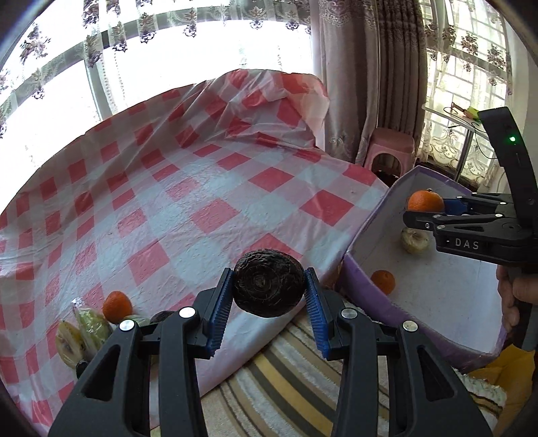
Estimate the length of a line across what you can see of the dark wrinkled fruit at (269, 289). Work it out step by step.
Physical span ≈ 4.0 cm
Opposite edges: (269, 248), (269, 318)
Span in pixels = 318 - 248 = 70 px
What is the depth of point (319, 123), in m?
0.42
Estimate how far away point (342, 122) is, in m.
0.97
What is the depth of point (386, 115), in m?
1.21
